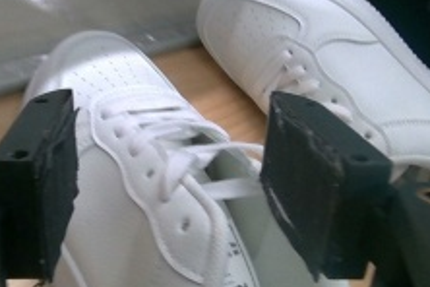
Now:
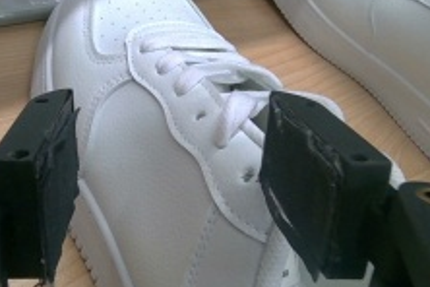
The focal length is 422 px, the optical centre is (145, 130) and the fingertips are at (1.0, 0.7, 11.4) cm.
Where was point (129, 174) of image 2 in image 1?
[96, 229]
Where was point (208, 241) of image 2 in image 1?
[157, 285]
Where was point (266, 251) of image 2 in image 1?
out of view
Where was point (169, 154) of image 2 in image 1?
[125, 210]
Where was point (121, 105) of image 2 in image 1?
[86, 168]
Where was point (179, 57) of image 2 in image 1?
[133, 120]
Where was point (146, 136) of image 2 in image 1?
[107, 195]
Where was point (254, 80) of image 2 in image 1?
[205, 134]
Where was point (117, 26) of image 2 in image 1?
[82, 95]
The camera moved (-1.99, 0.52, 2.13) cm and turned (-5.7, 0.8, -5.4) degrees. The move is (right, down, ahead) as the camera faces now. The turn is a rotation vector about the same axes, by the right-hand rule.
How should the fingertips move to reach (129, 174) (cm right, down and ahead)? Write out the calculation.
Match in image 1: (96, 229)
Lens distortion: small
Without the rotation = (96, 229) rotated by (5.7, -0.8, 5.4) degrees = (84, 181)
Disparity in x = 84 - 129 = -45 px
Pixels from centre = 84 - 145 = -61 px
Depth = (focal length · move right - pixels from centre · move ahead) / disparity = (422 · (-1.99) - (-61) · 2.13) / (-45) = (-839.78 - (-129.93)) / (-45) = -709.85 / (-45) = 15.8 cm
Right of the camera = (x - centre x) · depth / focal length = (129 - 145) · 15.8 / 422 = -0.6 cm
Down from the camera = (y - centre y) · depth / focal length = (174 - 130) · 15.8 / 422 = 1.6 cm
From the fingertips = (right, down, depth) - fingertips = (-0.6, 1.6, 15.8) - (1.0, 0.7, 11.4) = (-1.6, 0.9, 4.4) cm
Would the fingertips close on that exact spot? no
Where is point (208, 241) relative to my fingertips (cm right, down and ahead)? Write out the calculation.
Match in image 1: (157, 285)
Lens distortion: small
Without the rotation = (157, 285) rotated by (5.7, -0.8, 5.4) degrees = (139, 239)
Disparity in x = 139 - 208 = -69 px
Pixels from centre = 139 - 145 = -6 px
Depth = (focal length · move right - pixels from centre · move ahead) / disparity = (422 · (-1.99) - (-6) · 2.13) / (-69) = (-839.78 - (-12.78)) / (-69) = -827 / (-69) = 12.0 cm
Right of the camera = (x - centre x) · depth / focal length = (208 - 145) · 12.0 / 422 = 1.8 cm
Down from the camera = (y - centre y) · depth / focal length = (241 - 130) · 12.0 / 422 = 3.2 cm
From the fingertips = (right, down, depth) - fingertips = (1.8, 3.2, 12.0) - (1.0, 0.7, 11.4) = (0.8, 2.5, 0.6) cm
Would the fingertips close on that exact spot? no
